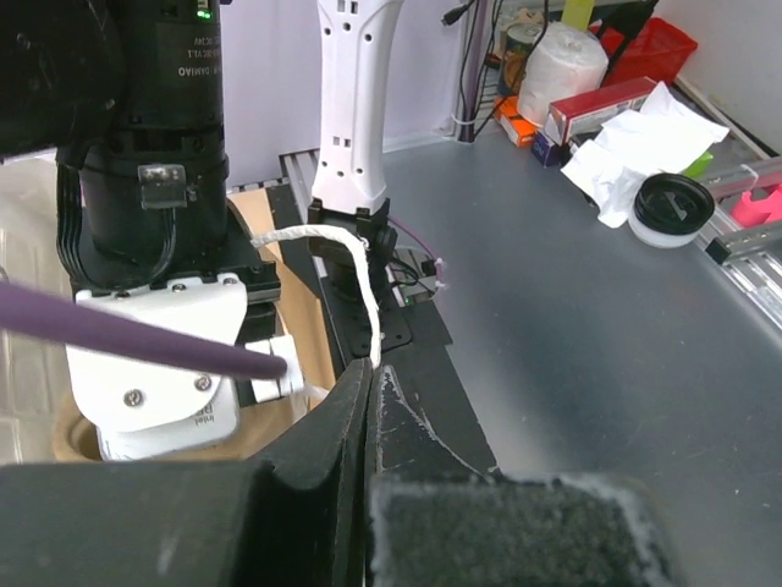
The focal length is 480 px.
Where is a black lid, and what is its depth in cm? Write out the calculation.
Location: (675, 204)
Edges: (640, 188), (706, 221)
Apparent span = sqrt((706 - 640)**2 + (221 - 188)**2) = 74 px
Physical span ~ 9.0 cm
Distance from the camera = focal length * physical span / apparent span = 480 * 9.0 / 74 = 58.4 cm
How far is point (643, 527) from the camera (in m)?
0.031
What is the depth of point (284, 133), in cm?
72.7
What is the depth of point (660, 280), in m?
0.612
